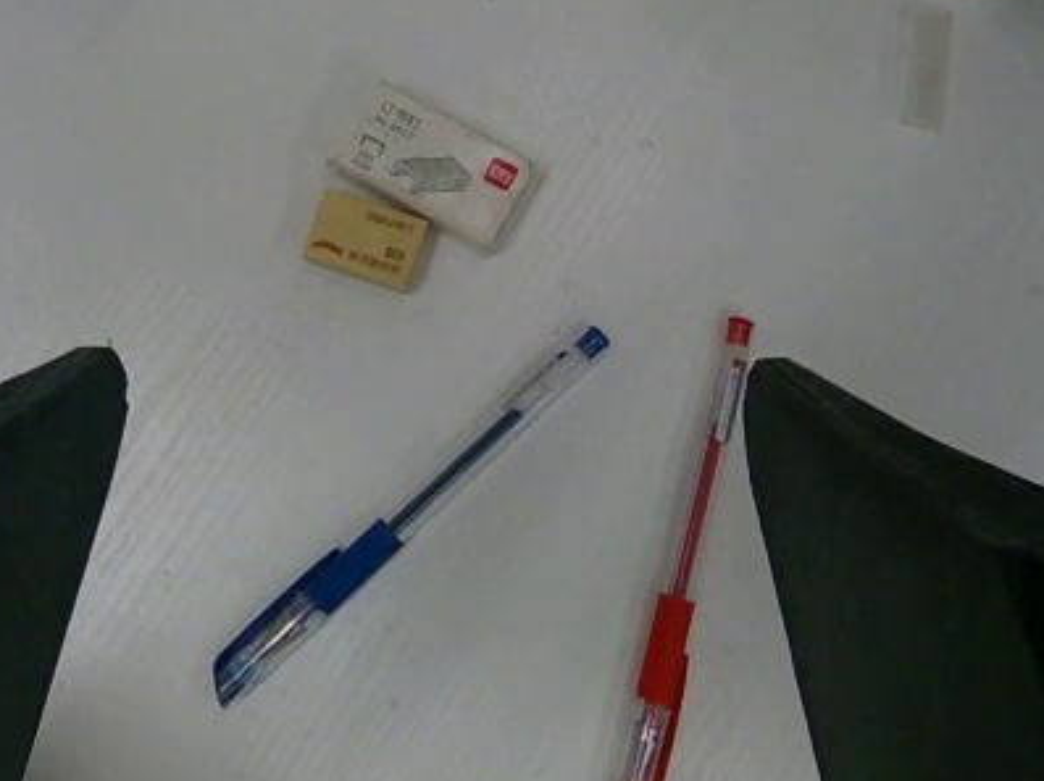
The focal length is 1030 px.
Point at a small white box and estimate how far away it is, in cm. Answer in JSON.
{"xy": [414, 156], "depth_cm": 30.2}
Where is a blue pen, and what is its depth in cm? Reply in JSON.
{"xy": [337, 571], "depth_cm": 28.6}
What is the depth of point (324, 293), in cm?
30.8
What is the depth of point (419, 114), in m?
0.30
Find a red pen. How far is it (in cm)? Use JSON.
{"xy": [671, 621], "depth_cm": 28.9}
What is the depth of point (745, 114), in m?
0.33
